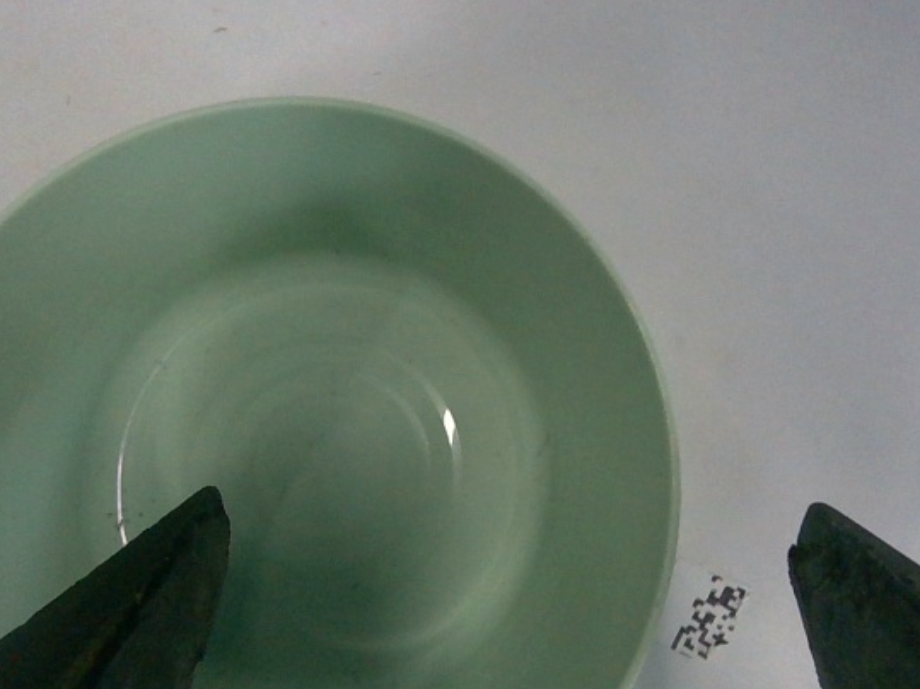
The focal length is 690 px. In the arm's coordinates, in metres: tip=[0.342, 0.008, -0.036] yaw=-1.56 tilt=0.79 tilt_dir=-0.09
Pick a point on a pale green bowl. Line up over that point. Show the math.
Pale green bowl: pixel (308, 307)
Spot straight below the gripper: (475, 520)
Gap right in the picture ~ -0.039 m
Gap up in the picture ~ 0.046 m
Picture right, in the arm's axes = (cos(yaw), sin(yaw)) = (cos(-1.56), sin(-1.56)) = (0.011, -1.000)
Picture up, in the arm's axes = (-sin(yaw), cos(yaw)) = (1.000, 0.011)
Move = gap right * picture right + gap up * picture up = -0.039 * (0.011, -1.000) + 0.046 * (1.000, 0.011) = (0.046, 0.040) m
Goal = tip + move = (0.342, 0.008) + (0.046, 0.040) = (0.388, 0.048) m
Length of the move = sqrt(0.046**2 + 0.040**2) = 0.061 m
Lined up before moving (within 0.02 m)? 0.061 >= 0.02, so no
